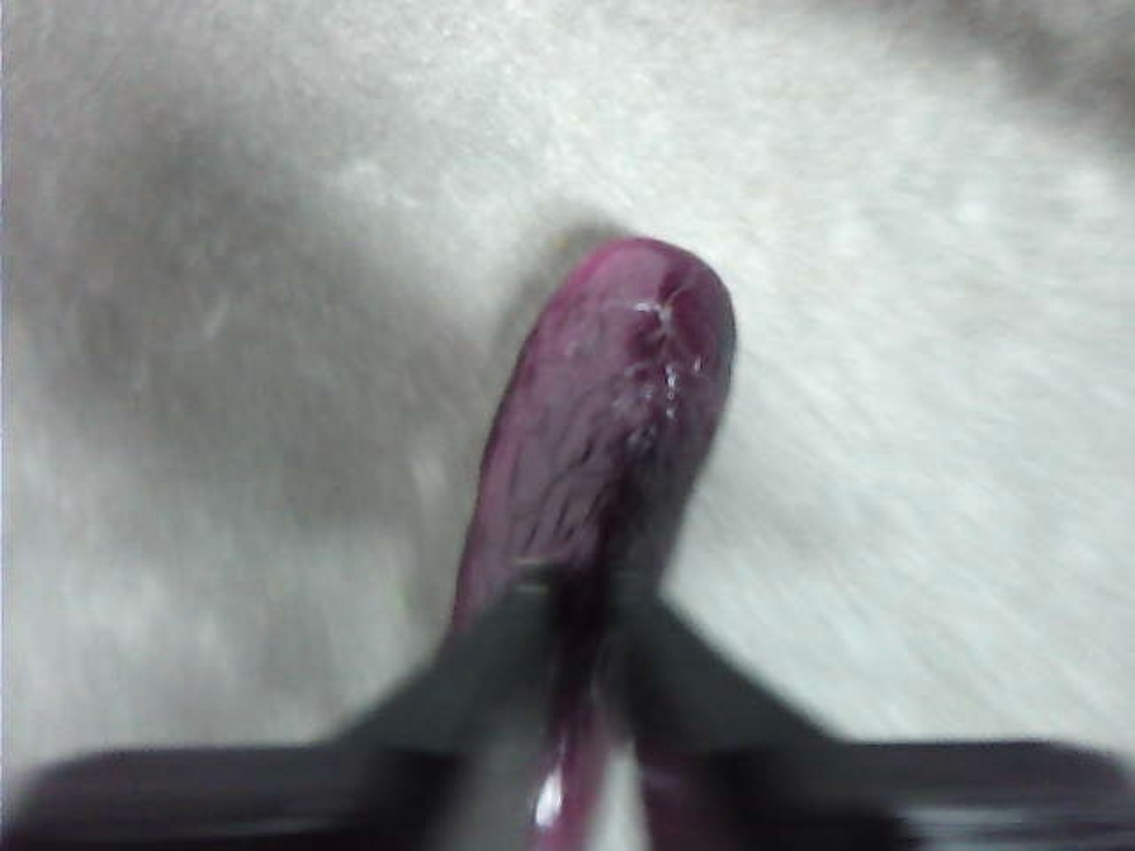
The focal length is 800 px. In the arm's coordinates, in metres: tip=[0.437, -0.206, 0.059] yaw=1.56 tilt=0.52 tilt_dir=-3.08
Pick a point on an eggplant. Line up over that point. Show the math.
Eggplant: pixel (603, 444)
Going straight down, the gripper lands at: (580, 589)
Error right in the image ≈ 0.005 m
Error up in the image ≈ 0.025 m
Image right, in the arm's axes = (cos(yaw), sin(yaw)) = (cos(1.56), sin(1.56)) = (0.011, 1.000)
Image up, in the arm's axes = (-sin(yaw), cos(yaw)) = (-1.000, 0.011)
Move = error right * image right + error up * image up = 0.005 * (0.011, 1.000) + 0.025 * (-1.000, 0.011) = (-0.025, 0.005) m
New position = tip + move = (0.437, -0.206) + (-0.025, 0.005) = (0.412, -0.201) m
Distance to move = sqrt((-0.025)^2 + 0.005^2) = 0.025 m
Lined up already (within 0.02 m)? 0.025 >= 0.02, so no
